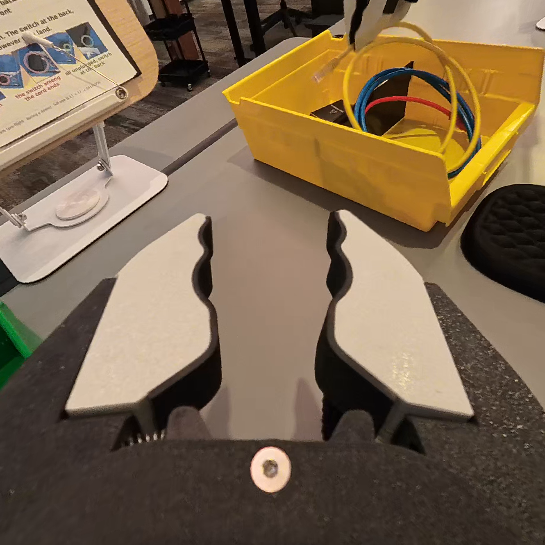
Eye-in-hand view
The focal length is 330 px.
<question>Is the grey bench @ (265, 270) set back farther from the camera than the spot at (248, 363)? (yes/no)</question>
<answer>Yes.</answer>
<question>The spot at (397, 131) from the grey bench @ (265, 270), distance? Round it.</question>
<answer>28 cm.</answer>
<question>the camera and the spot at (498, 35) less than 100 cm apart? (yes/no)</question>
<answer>Yes.</answer>
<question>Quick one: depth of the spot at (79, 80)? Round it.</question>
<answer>33 cm.</answer>
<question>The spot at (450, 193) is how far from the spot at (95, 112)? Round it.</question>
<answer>37 cm.</answer>
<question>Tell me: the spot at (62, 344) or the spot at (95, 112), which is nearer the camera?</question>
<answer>The spot at (62, 344).</answer>
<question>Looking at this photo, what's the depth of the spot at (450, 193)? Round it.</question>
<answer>29 cm.</answer>
